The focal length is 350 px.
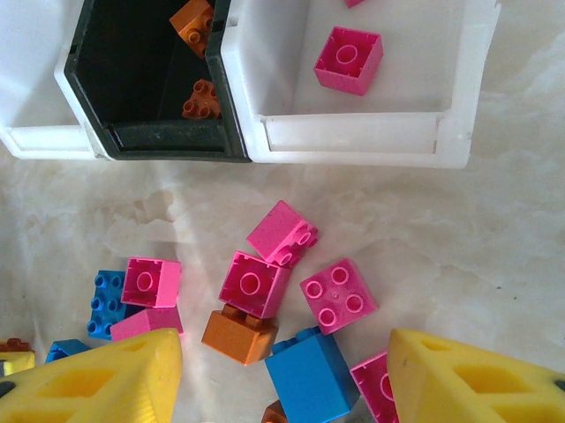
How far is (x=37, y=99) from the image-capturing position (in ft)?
1.030

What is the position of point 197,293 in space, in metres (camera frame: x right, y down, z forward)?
(-0.060, 0.055, 0.243)

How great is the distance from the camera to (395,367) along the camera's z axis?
8.9 cm

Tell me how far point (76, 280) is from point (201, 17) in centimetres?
23.4

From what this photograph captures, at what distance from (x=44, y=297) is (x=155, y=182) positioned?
145mm

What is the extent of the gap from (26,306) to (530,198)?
38.8 centimetres

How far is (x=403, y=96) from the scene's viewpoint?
0.216 m

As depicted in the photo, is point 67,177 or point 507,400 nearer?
point 507,400

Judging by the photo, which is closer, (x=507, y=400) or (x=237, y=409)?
(x=507, y=400)

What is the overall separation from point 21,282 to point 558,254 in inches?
15.92

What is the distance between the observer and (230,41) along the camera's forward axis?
17.5 cm

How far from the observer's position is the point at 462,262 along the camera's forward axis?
186 millimetres

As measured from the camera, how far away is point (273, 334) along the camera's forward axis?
0.687 ft

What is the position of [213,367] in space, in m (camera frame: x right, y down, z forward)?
(-0.046, 0.100, 0.227)

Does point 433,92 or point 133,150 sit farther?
point 133,150

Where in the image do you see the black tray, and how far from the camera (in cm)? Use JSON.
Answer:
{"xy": [151, 142], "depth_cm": 24.1}

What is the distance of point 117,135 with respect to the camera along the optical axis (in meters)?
0.248

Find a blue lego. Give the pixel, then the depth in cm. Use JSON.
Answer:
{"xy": [313, 374], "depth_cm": 17.1}

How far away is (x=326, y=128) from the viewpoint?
0.185 meters
